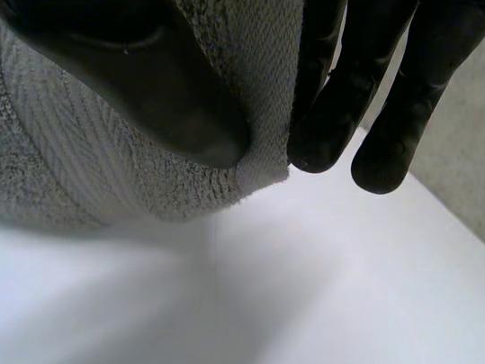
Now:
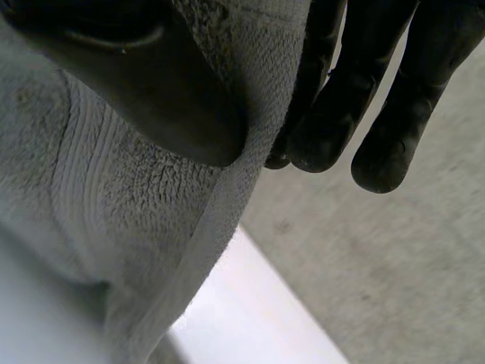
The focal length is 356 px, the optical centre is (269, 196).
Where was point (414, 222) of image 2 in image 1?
out of view
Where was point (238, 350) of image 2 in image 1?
[407, 252]
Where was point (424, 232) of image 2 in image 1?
out of view
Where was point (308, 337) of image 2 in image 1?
[465, 242]
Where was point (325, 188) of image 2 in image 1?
[474, 68]
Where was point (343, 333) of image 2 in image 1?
out of view
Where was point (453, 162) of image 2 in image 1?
out of view
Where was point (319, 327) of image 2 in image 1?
[472, 233]
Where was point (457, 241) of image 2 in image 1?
out of view
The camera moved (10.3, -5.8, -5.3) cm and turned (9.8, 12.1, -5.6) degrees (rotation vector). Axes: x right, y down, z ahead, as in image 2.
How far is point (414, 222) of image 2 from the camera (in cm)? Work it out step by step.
In image 1: out of view, so can't triangulate
Depth by eye ~ 61.9 cm
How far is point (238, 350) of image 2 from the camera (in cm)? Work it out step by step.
In image 1: (407, 252)
Lens distortion: small
With the camera's turn undone = (407, 252) rotated by (-9.8, -12.1, 5.6) degrees = (321, 322)
Parallax in x = 321 - 238 = 83 px
Pixels from centre = 321 - 269 = 52 px
Depth = (focal length * move right - pixels from centre * move ahead) / parallax = (356 * 10.3 - 52 * (-5.3)) / 83 = (3666.8 - (-275.6)) / 83 = 3942.4 / 83 = 47.5 cm
